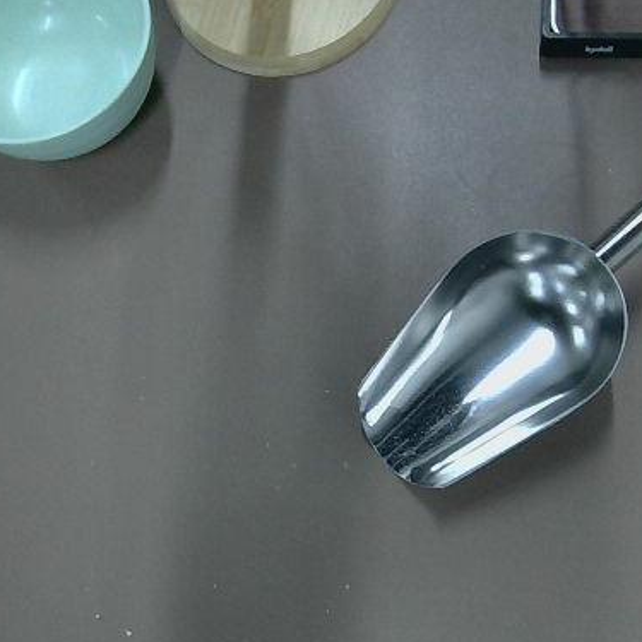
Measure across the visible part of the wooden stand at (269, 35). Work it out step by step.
Real size ~ 11.3 cm
Edge pixels: (185, 35), (370, 35)
Apparent size = 370 - 185 = 185 px
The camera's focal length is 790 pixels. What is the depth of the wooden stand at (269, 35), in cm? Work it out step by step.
Distance from the camera = focal length * real size / apparent size = 790 * 11.3 / 185 = 48.3 cm
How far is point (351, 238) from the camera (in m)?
0.454
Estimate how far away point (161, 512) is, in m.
0.429
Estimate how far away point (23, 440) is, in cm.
44.5
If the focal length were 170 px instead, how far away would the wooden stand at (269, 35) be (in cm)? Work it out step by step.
Distance from the camera = focal length * real size / apparent size = 170 * 11.3 / 185 = 10.4 cm
